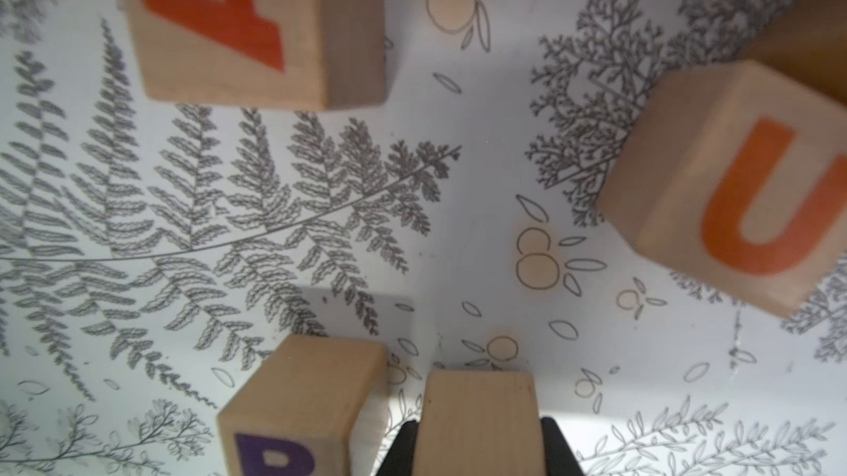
### Before approaching the plain-wood letter block at x=753, y=174, how far must I move horizontally and vertically to be lined up?
right: 4.0 cm, up: 7.2 cm

### Estimate the straight-line distance from the gripper tips to the cube at x=477, y=460.
about 1.9 cm

### What's the depth to the plain-wood letter block at x=753, y=174?
about 5.2 cm

